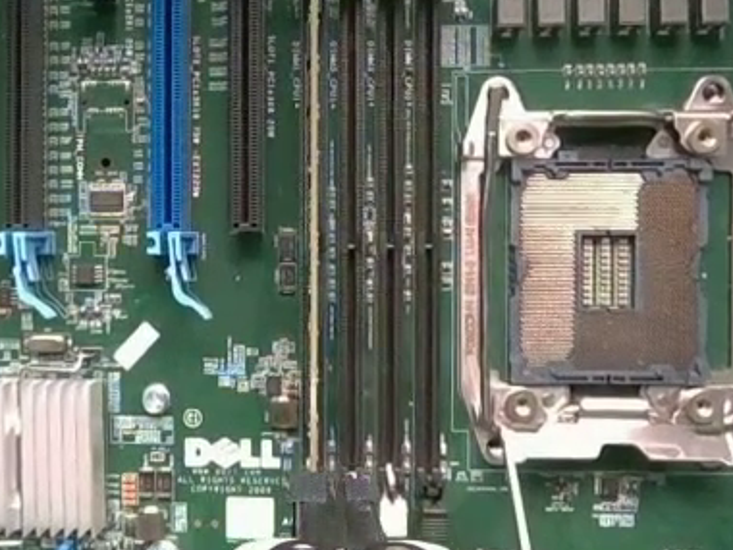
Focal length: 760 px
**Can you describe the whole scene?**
A green Dell computer board is seen from above, with a processor socket in a metal frame on the right and long, upright memory slots in the middle. On the left are black and blue expansion slots with light blue latches, and a finned silver heatsink sits in the lower left corner.

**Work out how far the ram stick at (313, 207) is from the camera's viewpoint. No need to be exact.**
0.18m

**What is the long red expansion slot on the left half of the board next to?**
There is no red expansion slot there; the brightly coloured one is blue, and it sits between two black slots.

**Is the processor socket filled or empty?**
Empty, with its contacts exposed

